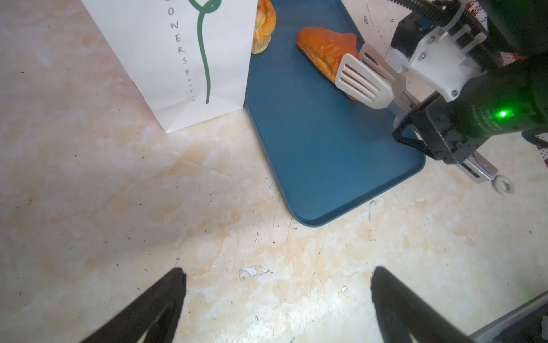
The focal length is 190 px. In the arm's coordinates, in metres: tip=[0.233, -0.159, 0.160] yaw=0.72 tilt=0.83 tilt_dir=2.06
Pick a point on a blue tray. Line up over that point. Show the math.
Blue tray: pixel (335, 156)
Where the gripper would land: (246, 257)
Offset right in the picture ≈ 0.130 m
Offset up in the picture ≈ 0.131 m
Picture right, in the arm's axes = (cos(yaw), sin(yaw)) = (cos(0.72), sin(0.72)) = (0.752, 0.659)
Picture up, in the arm's axes = (-sin(yaw), cos(yaw)) = (-0.659, 0.752)
Move = offset right * picture right + offset up * picture up = 0.130 * (0.752, 0.659) + 0.131 * (-0.659, 0.752) = (0.011, 0.184) m
New position = tip + move = (0.233, -0.159) + (0.011, 0.184) = (0.244, 0.025) m
Distance to move = sqrt(0.011^2 + 0.184^2) = 0.184 m
Lined up before the move (within 0.02 m)? 0.184 >= 0.02, so no
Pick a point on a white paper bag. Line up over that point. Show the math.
White paper bag: pixel (149, 30)
Where the gripper would land: (246, 257)
Offset right in the picture ≈ -0.088 m
Offset up in the picture ≈ 0.147 m
Picture right, in the arm's axes = (cos(yaw), sin(yaw)) = (cos(0.72), sin(0.72)) = (0.752, 0.659)
Picture up, in the arm's axes = (-sin(yaw), cos(yaw)) = (-0.659, 0.752)
Move = offset right * picture right + offset up * picture up = -0.088 * (0.752, 0.659) + 0.147 * (-0.659, 0.752) = (-0.163, 0.053) m
New position = tip + move = (0.233, -0.159) + (-0.163, 0.053) = (0.070, -0.106) m
Distance to move = sqrt((-0.163)^2 + 0.053^2) = 0.171 m
Lined up before the move (within 0.02 m)? 0.171 >= 0.02, so no
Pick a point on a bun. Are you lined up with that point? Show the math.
Bun: pixel (265, 19)
Where the gripper would land: (246, 257)
Offset right in the picture ≈ 0.007 m
Offset up in the picture ≈ 0.301 m
Picture right, in the arm's axes = (cos(yaw), sin(yaw)) = (cos(0.72), sin(0.72)) = (0.752, 0.659)
Picture up, in the arm's axes = (-sin(yaw), cos(yaw)) = (-0.659, 0.752)
Move = offset right * picture right + offset up * picture up = 0.007 * (0.752, 0.659) + 0.301 * (-0.659, 0.752) = (-0.193, 0.231) m
New position = tip + move = (0.233, -0.159) + (-0.193, 0.231) = (0.040, 0.072) m
Distance to move = sqrt((-0.193)^2 + 0.231^2) = 0.301 m
Lined up (within 0.02 m)? 0.301 >= 0.02, so no
